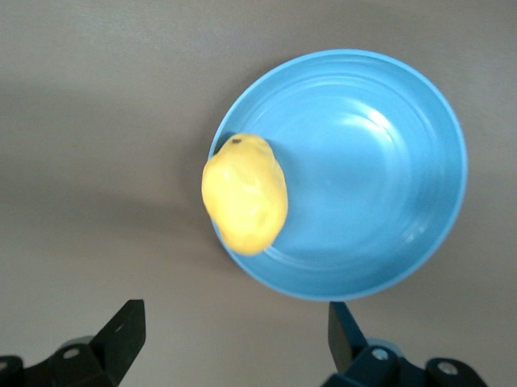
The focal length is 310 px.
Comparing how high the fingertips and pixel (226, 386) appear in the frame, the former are higher.
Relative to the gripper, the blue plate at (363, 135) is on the right.
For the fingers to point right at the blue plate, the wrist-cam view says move up.
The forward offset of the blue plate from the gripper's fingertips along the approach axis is 9.9 centimetres.
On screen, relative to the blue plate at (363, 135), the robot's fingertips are lower.
